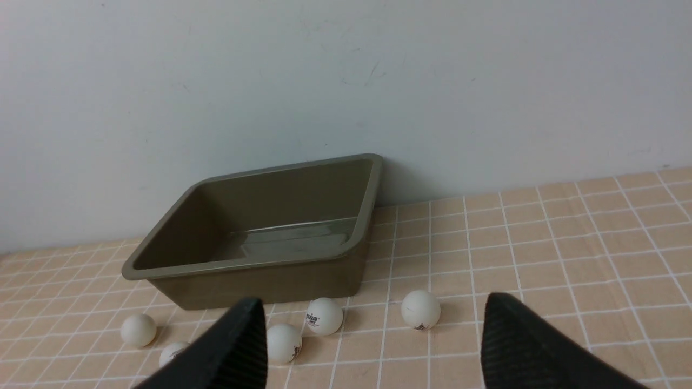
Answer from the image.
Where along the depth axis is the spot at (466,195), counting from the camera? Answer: Looking through the camera, the spot at (466,195) is about 69.8 cm away.
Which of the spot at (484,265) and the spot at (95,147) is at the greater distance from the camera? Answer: From the camera's viewpoint, the farther of the spot at (484,265) and the spot at (95,147) is the spot at (95,147).
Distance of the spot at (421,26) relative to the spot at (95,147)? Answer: A straight line from the spot at (95,147) to the spot at (421,26) would be 53.0 cm long.
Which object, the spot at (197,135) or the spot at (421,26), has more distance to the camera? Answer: Of the spot at (197,135) and the spot at (421,26), the more remote from the camera is the spot at (197,135).
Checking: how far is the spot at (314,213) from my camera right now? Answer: The photo places the spot at (314,213) at a depth of 72.8 cm.
